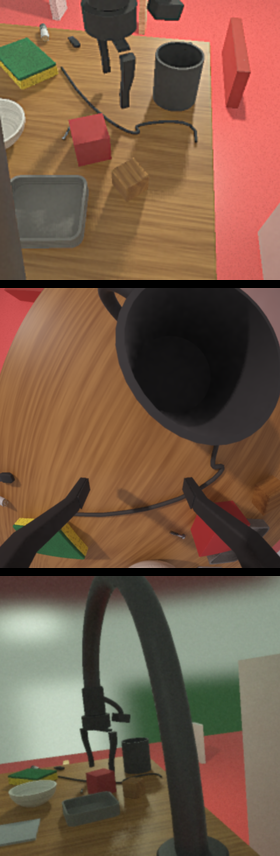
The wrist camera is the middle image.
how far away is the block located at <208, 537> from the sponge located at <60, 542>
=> approx 18.1 cm
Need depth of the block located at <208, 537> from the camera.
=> Roughly 11.3 cm.
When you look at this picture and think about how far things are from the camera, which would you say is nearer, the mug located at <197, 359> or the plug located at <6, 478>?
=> The mug is the nearer one.
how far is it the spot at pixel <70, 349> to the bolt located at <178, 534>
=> roughly 24.2 cm
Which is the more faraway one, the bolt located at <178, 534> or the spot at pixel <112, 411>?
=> The bolt located at <178, 534>.
